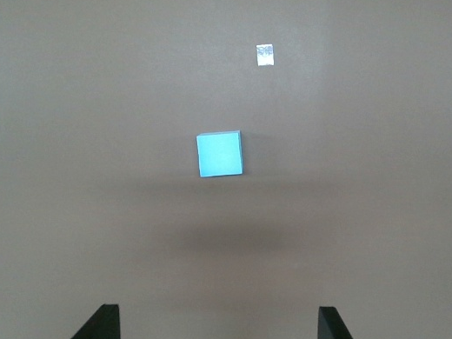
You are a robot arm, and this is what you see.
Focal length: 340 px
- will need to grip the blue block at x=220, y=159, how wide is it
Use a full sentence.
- The real-world width of the blue block at x=220, y=159 is close to 6.1 cm.
